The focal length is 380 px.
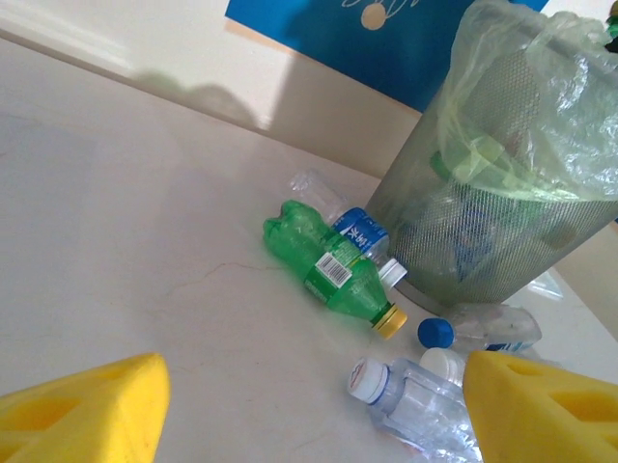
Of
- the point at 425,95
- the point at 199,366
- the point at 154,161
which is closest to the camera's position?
the point at 199,366

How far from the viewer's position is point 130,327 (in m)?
0.262

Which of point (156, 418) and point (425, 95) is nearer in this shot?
point (156, 418)

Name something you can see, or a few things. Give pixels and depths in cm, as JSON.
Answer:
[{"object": "blue-label bottle", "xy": [359, 231], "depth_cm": 39.3}]

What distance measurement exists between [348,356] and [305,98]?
411mm

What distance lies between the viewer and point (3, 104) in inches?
14.44

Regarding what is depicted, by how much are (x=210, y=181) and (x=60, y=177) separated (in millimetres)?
149

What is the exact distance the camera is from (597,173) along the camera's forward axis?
30.5cm

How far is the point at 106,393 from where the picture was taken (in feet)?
0.234

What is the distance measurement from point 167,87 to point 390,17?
1.099ft

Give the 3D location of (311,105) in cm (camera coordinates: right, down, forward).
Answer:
(0.3, -19.9, 60.1)

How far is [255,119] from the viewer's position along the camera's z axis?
1.969 ft

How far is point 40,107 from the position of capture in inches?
15.30

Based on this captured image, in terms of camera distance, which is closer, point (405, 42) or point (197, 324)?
point (197, 324)

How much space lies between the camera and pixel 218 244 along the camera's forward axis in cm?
36.4

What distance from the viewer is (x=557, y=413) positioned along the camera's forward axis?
0.062m

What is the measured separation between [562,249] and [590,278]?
0.513 meters

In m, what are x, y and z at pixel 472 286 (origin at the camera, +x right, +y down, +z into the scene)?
(0.180, 0.062, 0.417)
